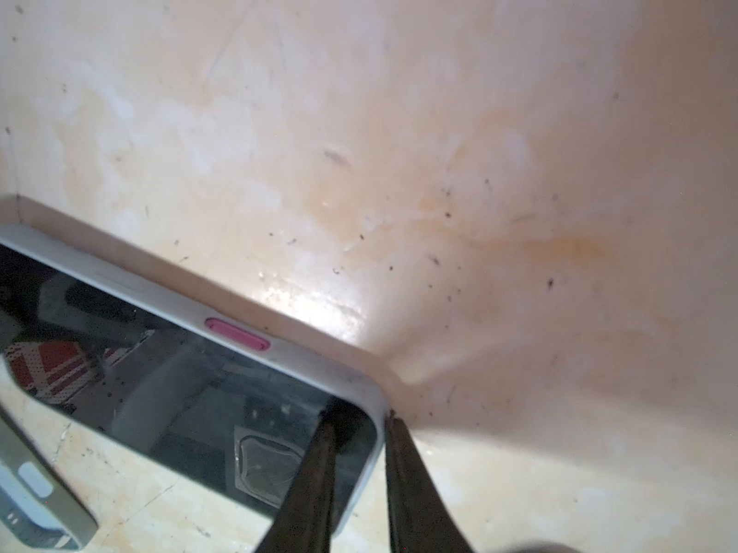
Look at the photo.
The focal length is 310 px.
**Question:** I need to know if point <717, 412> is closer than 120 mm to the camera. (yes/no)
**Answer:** Yes.

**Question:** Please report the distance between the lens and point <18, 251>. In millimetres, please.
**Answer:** About 97 mm.

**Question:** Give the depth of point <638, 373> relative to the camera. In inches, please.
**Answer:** Looks like 3.1 in.

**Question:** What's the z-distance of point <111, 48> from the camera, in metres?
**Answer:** Approximately 0.075 m.

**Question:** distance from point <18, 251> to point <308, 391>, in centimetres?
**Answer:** My estimate is 10.3 cm.

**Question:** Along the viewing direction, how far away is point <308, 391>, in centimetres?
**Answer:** 9.2 cm from the camera.

